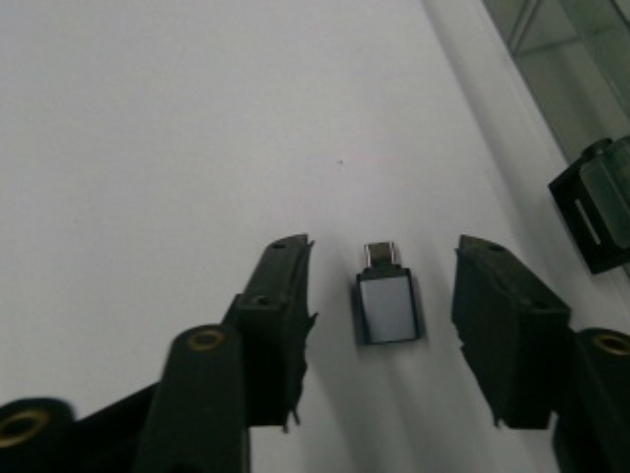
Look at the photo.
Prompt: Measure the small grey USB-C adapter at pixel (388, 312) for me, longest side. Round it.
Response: Best guess, 3 centimetres.

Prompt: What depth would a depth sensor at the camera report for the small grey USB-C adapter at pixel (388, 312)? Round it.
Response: 11 centimetres.

